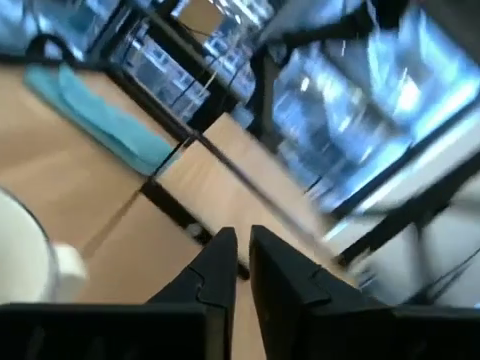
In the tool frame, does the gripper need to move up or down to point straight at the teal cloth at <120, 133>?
down
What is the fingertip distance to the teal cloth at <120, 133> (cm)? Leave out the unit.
39.7
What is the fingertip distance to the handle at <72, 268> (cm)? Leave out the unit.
8.7
